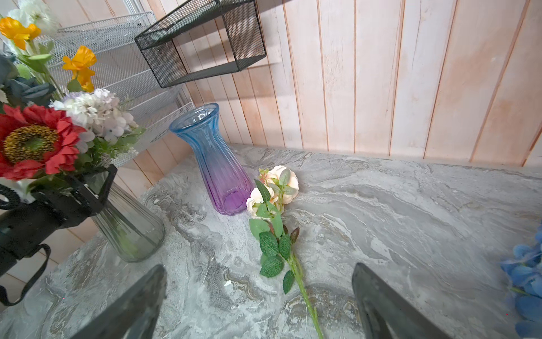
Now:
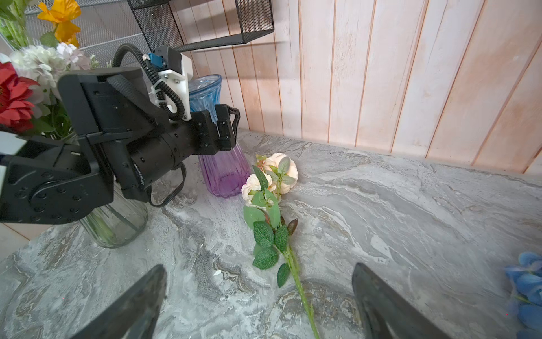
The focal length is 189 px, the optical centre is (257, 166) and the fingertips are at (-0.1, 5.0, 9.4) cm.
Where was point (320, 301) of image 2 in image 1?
[323, 304]
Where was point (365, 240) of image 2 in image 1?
[365, 243]
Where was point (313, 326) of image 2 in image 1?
[317, 329]
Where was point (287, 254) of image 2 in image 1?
[291, 261]
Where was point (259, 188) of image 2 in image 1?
[262, 200]
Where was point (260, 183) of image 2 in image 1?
[262, 196]
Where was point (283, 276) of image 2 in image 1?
[289, 283]
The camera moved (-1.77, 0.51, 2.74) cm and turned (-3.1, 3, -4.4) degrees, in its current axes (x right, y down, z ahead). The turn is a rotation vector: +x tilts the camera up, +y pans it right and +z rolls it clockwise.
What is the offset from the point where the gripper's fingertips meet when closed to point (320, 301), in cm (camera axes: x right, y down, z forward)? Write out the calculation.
In image 1: (323, 304)
Lens distortion: small, but non-square pixels can throw off triangulation
Depth ≈ 24.7 cm
Right of the camera ≈ 8.2 cm
Down from the camera ≈ 16.6 cm
From the fingertips = (right, down, depth) − fingertips = (8.2, 16.6, 24.7) − (-0.1, 5.0, 9.4) = (8.3, 11.6, 15.3) cm
Would the fingertips close on that exact spot? no
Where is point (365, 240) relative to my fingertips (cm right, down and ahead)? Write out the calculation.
In image 1: (365, 243)
Lens distortion: small
Without the rotation = (365, 243) rotated by (3.1, -3, 4.4) degrees = (345, 237)
Disparity in x = 345 − 365 = -20 px
Pixels from centre = 345 − 257 = 88 px
Depth = (focal length × move right − pixels from centre × move ahead) / disparity = (189 × (-1.77) − 88 × 2.74) / (-20) = (-334.53 − 241.12) / (-20) = -575.65 / (-20) = 28.8 cm
Right of the camera ≈ 16.6 cm
Down from the camera ≈ 10.7 cm
From the fingertips = (right, down, depth) − fingertips = (16.6, 10.7, 28.8) − (-0.1, 5.0, 9.4) = (16.7, 5.7, 19.4) cm
Would the fingertips close on that exact spot? no
